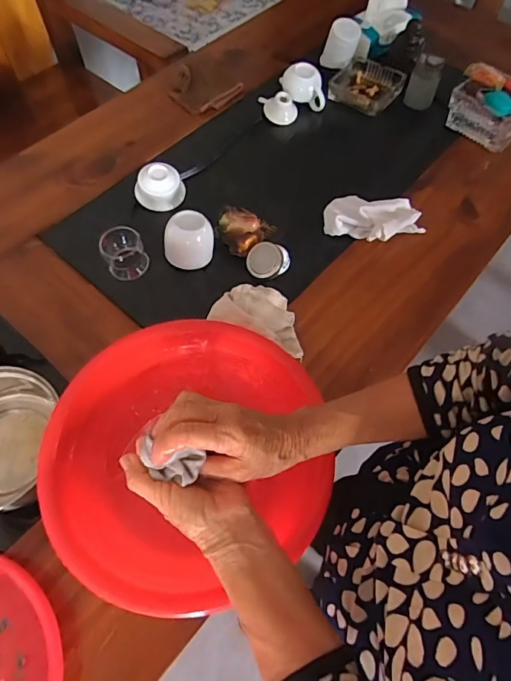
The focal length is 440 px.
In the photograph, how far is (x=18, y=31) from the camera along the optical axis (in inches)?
55.09

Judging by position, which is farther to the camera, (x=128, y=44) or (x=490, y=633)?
(x=128, y=44)

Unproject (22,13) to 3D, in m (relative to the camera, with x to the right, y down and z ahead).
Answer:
(-0.733, -1.030, 1.376)

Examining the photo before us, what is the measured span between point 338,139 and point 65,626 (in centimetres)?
91.8

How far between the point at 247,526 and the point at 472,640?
166mm

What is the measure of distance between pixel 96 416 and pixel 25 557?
0.623 ft

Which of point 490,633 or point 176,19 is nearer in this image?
point 490,633

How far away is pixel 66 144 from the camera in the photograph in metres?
0.786

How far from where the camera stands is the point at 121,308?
0.661 meters

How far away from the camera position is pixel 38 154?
0.770m

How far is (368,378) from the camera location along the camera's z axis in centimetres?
63.0

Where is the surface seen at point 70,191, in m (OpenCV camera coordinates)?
(-0.326, -0.264, 0.770)

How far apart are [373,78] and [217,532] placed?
938 millimetres

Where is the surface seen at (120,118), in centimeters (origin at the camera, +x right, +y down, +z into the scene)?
(-25.7, -42.5, 83.5)

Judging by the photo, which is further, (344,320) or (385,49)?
(385,49)

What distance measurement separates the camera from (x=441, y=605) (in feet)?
0.891

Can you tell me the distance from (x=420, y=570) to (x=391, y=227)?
52.3 centimetres

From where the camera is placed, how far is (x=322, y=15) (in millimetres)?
1015

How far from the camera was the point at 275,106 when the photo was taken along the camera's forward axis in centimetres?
85.0

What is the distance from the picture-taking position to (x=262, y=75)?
954 millimetres

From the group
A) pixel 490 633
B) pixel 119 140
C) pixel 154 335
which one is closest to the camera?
pixel 490 633

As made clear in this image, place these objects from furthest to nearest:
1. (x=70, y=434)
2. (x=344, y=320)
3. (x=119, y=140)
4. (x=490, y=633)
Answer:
(x=119, y=140) → (x=344, y=320) → (x=70, y=434) → (x=490, y=633)

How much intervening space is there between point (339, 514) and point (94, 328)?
423 millimetres
